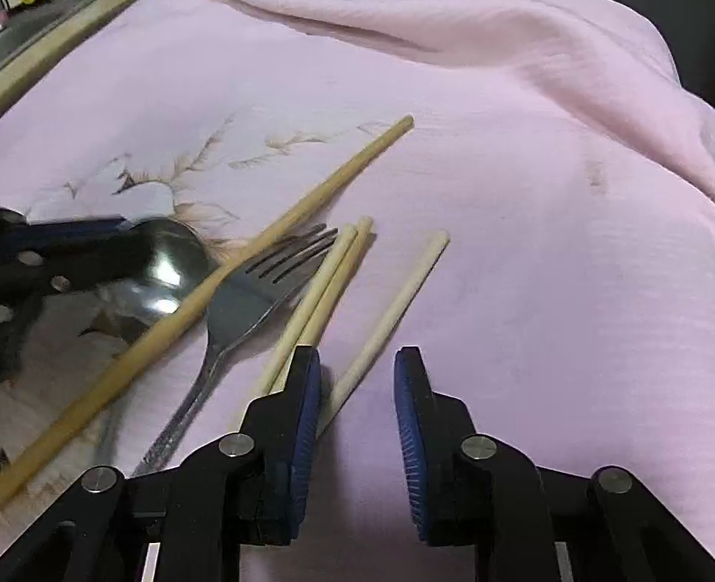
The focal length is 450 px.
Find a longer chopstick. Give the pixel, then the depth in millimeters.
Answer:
(200, 297), 145 millimeters

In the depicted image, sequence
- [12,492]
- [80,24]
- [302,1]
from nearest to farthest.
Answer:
[12,492] < [302,1] < [80,24]

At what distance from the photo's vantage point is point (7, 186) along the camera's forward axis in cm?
20.8

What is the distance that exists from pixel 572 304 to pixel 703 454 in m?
0.06

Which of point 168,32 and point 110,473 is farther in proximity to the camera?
point 168,32

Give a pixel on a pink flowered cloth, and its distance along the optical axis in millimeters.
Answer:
(540,164), 168 millimeters

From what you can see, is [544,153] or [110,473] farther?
[544,153]

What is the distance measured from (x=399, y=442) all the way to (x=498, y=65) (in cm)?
19.0

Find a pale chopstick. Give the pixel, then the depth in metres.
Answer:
(393,311), 0.141 metres

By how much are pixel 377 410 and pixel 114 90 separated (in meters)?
0.26

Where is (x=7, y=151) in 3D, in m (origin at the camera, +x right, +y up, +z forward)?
(-0.242, 0.089, 0.232)

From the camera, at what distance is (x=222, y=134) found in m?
0.20

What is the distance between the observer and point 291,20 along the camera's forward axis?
0.841 ft

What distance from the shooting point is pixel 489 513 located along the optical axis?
0.07m

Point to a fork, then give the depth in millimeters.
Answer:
(246,304), 139 millimeters

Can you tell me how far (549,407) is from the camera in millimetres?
114

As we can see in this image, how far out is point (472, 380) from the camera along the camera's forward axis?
0.407ft

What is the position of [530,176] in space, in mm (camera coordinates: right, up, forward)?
(68, 44, 166)

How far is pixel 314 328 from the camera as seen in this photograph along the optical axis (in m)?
0.14

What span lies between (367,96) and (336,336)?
5.14 inches

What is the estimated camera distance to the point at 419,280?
147 mm
